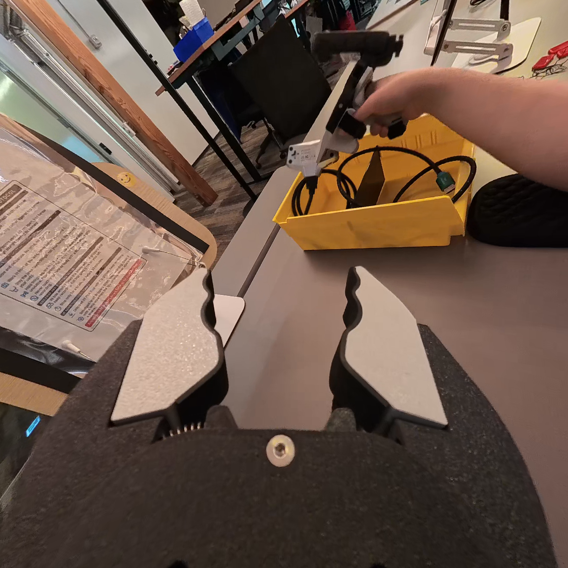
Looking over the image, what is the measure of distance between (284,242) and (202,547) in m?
0.552

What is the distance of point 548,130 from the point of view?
0.253 m

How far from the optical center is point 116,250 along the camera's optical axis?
361mm

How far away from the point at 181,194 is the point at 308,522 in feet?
15.941

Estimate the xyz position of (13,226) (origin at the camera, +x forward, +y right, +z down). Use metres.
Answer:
(0.301, -0.341, -0.073)

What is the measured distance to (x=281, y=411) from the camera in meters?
0.341

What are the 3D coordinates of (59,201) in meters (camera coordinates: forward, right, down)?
(0.329, -0.310, -0.115)

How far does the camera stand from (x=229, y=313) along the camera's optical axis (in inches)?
20.45

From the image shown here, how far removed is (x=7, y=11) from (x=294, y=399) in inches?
190.04

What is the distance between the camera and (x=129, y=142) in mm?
3845

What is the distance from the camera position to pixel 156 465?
0.154ft

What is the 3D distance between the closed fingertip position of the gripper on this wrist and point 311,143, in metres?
0.374

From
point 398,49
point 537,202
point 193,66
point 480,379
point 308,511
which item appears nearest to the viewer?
point 308,511

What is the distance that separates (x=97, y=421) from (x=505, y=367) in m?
0.338

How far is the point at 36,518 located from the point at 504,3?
1278mm

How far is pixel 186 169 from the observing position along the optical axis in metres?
2.804

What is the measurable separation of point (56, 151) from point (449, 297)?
570 millimetres

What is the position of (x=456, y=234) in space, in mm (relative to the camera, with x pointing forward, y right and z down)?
(325, 235, -67)

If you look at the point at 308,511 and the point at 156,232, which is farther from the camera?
the point at 156,232

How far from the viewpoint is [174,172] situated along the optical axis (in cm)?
278.5

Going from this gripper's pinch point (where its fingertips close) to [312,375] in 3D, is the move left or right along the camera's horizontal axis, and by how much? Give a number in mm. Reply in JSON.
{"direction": "right", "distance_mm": 43}

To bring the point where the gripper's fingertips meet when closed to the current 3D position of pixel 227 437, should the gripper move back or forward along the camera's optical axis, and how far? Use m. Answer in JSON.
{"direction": "back", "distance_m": 0.093}

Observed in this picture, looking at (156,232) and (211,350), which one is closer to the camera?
(211,350)

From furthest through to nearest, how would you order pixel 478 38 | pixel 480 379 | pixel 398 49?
pixel 478 38 → pixel 398 49 → pixel 480 379

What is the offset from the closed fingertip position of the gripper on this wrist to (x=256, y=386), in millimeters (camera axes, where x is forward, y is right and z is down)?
(242, -44, 175)

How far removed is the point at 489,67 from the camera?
1.948 ft

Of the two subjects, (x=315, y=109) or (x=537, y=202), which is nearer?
(x=537, y=202)
